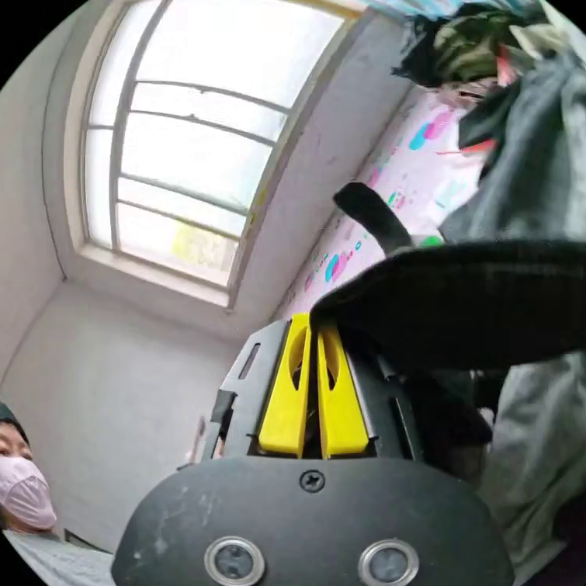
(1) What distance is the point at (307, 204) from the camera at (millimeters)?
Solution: 2048 millimeters
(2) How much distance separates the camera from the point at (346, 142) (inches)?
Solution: 64.2 inches
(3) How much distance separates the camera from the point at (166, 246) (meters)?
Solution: 2.825 meters
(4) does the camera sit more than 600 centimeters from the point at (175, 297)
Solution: No
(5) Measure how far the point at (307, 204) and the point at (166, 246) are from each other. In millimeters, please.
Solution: 2081 millimeters
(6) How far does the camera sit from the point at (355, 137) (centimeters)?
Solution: 159.2 centimeters
